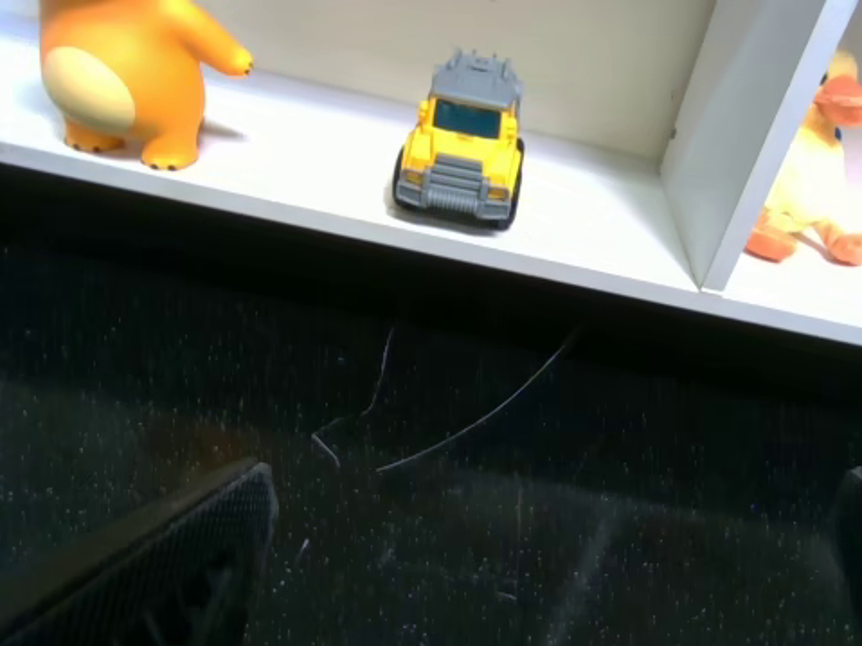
**Suppose a sheet of paper hides the photo's left half. Would most of the yellow duck plush be hidden?**
No

**Suppose the yellow duck plush got nudged directly toward the yellow truck. Would it move to the left or right in the image?**
Left

